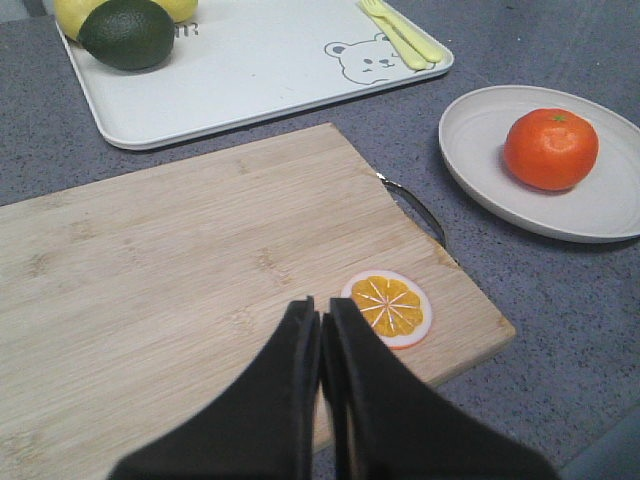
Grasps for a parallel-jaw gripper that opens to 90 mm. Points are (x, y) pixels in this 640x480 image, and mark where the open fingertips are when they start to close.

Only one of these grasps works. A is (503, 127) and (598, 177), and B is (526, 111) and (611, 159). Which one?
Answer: A

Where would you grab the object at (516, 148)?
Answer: [[496, 133], [602, 176]]

